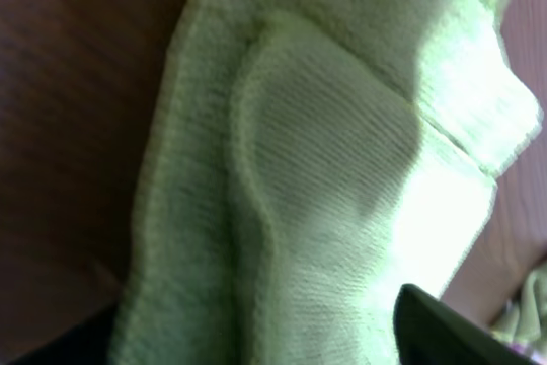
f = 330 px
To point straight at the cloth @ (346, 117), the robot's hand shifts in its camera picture up.
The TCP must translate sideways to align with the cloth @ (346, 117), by 0.022 m right.
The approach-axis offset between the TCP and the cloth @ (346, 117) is 0.025 m.
